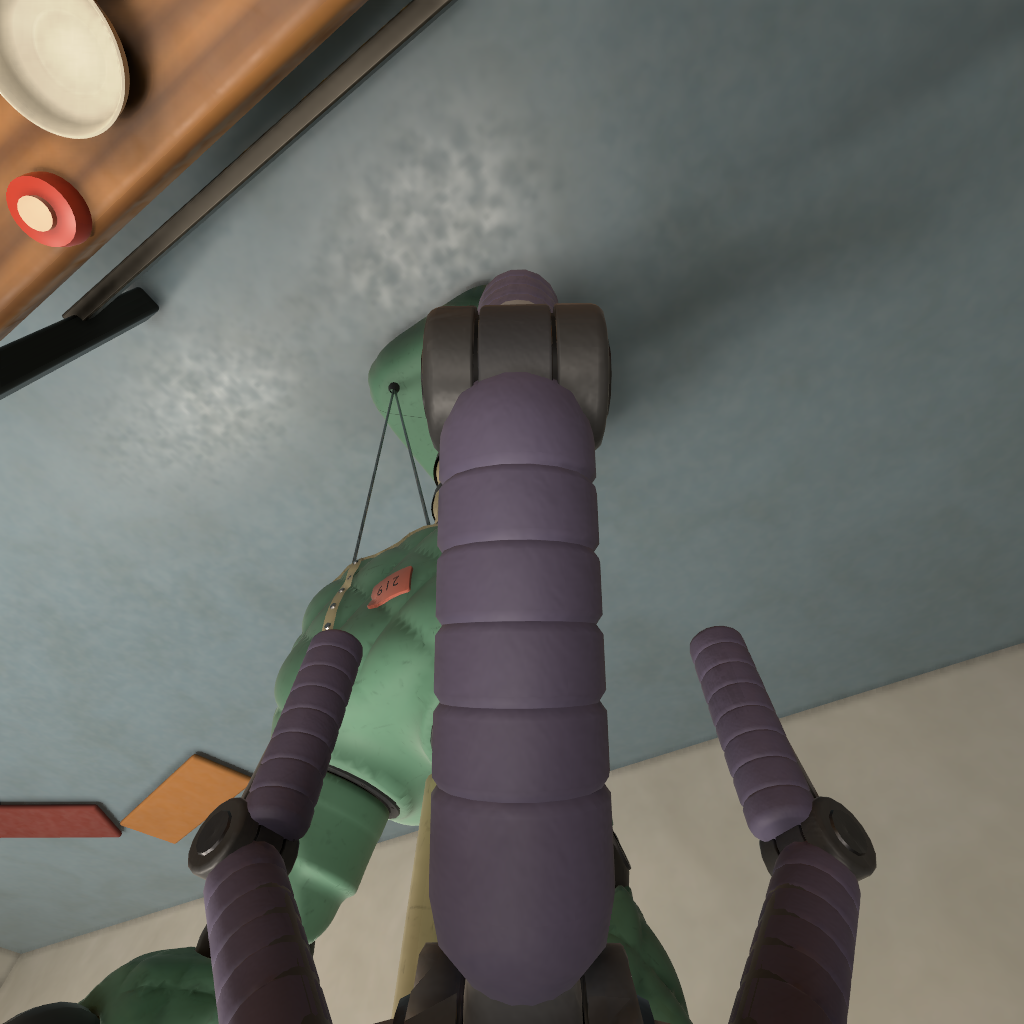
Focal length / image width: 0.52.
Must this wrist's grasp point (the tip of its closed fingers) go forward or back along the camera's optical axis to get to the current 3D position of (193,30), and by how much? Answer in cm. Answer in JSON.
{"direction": "forward", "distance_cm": 30.5}

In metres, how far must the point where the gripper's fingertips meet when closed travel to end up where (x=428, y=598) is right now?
0.51

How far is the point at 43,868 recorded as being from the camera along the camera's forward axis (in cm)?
341.8

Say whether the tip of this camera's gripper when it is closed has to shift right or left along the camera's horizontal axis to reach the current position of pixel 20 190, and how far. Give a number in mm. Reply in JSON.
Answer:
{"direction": "left", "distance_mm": 427}

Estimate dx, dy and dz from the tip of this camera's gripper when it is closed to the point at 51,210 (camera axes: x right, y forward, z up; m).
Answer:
(-0.405, 0.356, 0.274)

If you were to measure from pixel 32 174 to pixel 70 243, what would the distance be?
0.06 m

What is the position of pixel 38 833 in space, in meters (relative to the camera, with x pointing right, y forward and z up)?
(-2.597, 3.065, -1.763)

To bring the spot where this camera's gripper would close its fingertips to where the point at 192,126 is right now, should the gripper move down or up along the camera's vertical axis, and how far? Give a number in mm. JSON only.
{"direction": "up", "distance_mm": 338}

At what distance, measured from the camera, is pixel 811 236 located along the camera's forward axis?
1.35 m

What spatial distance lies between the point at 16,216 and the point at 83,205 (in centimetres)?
5.5

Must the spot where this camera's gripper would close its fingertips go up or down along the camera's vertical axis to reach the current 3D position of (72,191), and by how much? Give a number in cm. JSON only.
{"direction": "up", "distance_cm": 29.5}

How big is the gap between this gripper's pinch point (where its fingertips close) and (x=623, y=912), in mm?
399

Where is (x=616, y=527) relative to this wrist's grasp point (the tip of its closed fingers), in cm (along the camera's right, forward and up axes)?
(34.7, 173.6, -4.1)

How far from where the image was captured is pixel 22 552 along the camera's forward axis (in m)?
1.96

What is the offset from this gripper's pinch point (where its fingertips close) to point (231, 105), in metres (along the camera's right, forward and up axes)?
(-0.239, 0.338, 0.353)

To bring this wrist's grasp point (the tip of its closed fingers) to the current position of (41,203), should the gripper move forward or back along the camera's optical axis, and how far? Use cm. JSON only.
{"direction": "forward", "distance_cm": 35.0}

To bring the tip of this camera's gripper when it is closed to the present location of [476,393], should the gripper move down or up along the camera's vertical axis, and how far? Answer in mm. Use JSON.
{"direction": "up", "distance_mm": 21}

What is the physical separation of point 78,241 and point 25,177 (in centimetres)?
5.5

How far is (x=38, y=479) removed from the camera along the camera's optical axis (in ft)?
5.86

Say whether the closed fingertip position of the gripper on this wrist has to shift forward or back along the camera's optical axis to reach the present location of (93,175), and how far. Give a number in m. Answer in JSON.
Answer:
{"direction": "forward", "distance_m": 0.362}
